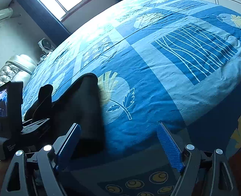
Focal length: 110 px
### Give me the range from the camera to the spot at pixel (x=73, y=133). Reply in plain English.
The distance between the lens and the spot at pixel (x=73, y=133) is 3.9 inches.

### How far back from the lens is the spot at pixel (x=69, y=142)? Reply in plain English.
From the viewpoint of this photo, the spot at pixel (x=69, y=142) is 3.5 inches away.

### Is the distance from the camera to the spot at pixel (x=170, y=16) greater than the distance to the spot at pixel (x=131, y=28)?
no

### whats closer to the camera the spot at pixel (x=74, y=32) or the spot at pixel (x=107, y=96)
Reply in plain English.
The nearer to the camera, of the spot at pixel (x=74, y=32) and the spot at pixel (x=107, y=96), is the spot at pixel (x=107, y=96).

